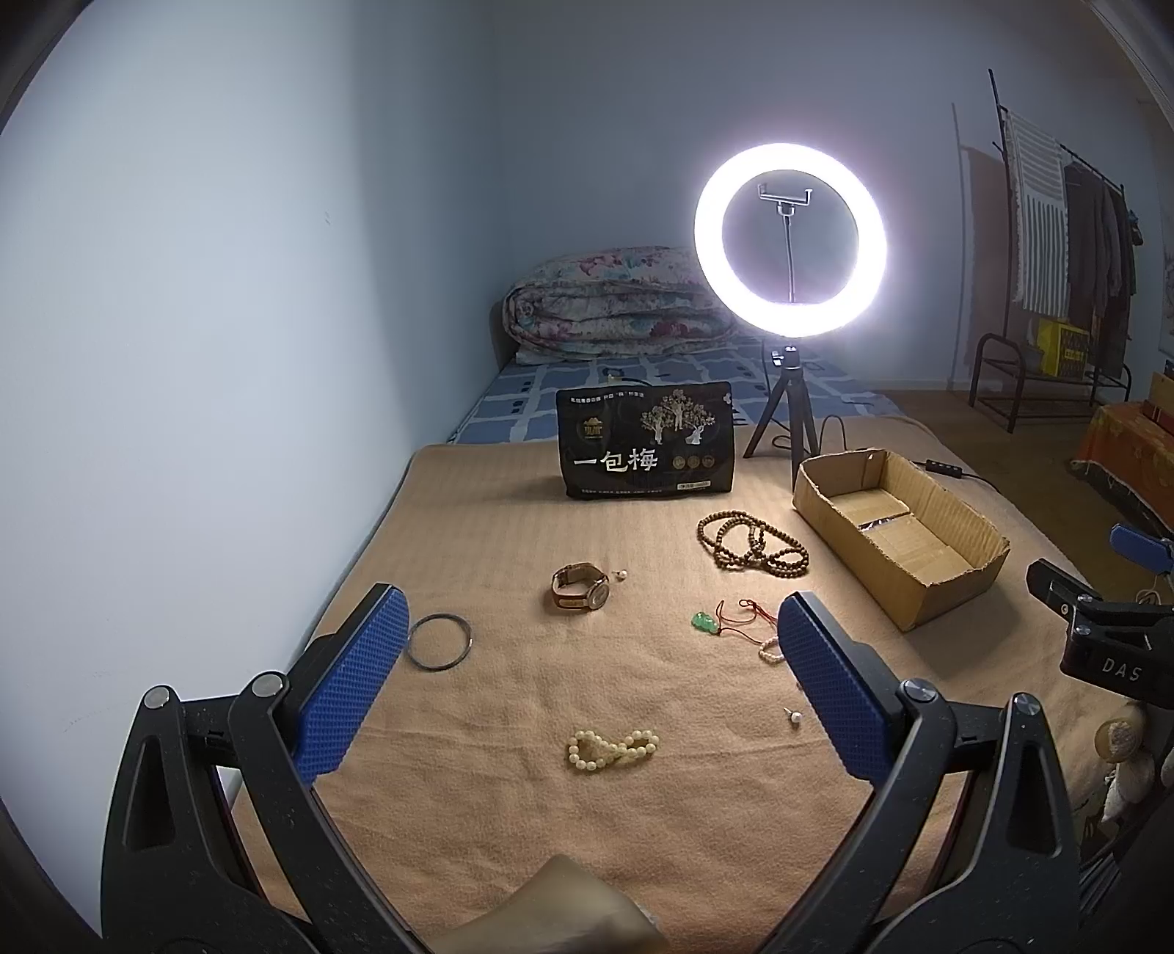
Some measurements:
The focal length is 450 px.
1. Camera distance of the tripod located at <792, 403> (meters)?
0.589 m
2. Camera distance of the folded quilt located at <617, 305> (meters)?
1.291 m
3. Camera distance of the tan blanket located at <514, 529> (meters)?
0.577 m
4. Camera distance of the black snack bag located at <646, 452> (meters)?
0.608 m
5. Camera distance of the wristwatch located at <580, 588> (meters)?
0.471 m
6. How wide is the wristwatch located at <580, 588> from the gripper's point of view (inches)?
2.5 in
